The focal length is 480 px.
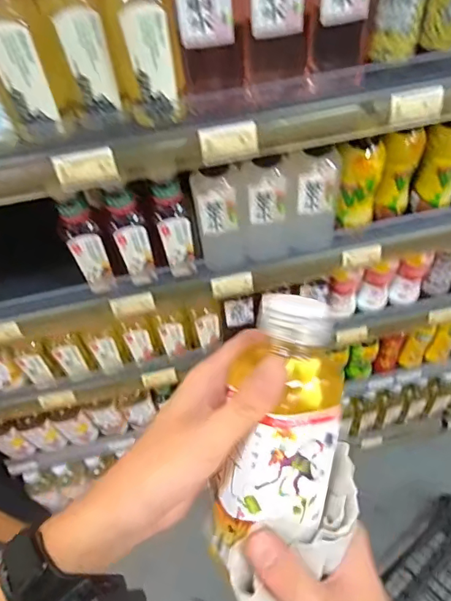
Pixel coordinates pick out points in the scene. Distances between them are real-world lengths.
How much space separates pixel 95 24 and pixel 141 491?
1.414 feet

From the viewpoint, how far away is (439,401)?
1.425 meters

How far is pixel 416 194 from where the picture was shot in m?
0.777

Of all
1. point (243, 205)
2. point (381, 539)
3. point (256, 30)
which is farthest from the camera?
point (381, 539)

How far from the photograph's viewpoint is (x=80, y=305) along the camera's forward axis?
2.626 feet

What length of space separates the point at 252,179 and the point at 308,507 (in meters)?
0.456

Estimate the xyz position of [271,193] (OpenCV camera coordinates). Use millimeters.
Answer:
(65, -150, 667)

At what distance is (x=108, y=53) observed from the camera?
496 mm

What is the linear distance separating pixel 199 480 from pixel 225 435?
0.114 ft

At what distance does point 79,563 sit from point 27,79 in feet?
1.452

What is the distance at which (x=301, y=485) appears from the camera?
0.937ft

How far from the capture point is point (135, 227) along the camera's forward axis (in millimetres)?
672

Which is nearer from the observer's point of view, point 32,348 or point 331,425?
point 331,425

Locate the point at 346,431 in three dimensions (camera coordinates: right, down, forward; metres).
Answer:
(0.361, 0.390, 1.439)

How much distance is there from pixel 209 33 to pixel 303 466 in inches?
16.49

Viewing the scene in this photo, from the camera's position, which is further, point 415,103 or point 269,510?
point 415,103

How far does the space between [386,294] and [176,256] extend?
1.583 feet

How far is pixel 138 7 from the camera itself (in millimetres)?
443

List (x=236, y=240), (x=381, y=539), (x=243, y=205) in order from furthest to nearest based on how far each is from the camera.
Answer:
(x=381, y=539)
(x=236, y=240)
(x=243, y=205)

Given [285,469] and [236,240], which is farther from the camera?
[236,240]

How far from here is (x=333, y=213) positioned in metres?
0.750

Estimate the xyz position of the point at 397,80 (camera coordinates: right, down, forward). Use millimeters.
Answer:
(205, -262, 562)

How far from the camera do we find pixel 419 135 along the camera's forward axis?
26.81 inches
